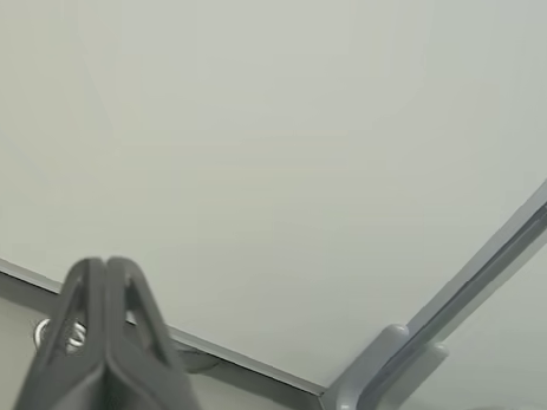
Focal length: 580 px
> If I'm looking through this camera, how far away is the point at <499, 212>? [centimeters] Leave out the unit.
89.2
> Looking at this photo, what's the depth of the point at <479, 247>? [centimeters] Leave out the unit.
91.8
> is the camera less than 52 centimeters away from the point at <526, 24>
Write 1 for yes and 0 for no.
0
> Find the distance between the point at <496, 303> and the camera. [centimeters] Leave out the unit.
97.7
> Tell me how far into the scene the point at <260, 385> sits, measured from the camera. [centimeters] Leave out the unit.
104.2
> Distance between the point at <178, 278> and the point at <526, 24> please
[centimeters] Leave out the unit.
53.2
